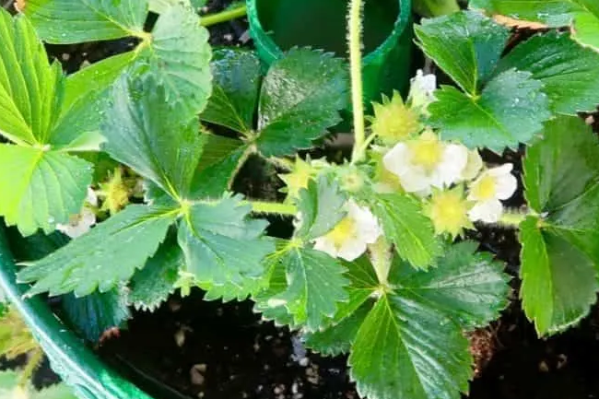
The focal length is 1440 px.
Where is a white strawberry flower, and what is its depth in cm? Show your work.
Position in the image: (427, 163)
Edges: (384, 164), (468, 160)
Apparent span = √((468 − 384)² + (164 − 160)²) = 84 px
Actual span ≈ 2.5 cm
Depth = focal length × actual span / apparent span = 1440 × 2.5 / 84 = 42.9 cm
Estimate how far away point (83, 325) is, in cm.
47.4
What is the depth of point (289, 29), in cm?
52.7
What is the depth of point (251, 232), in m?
0.411
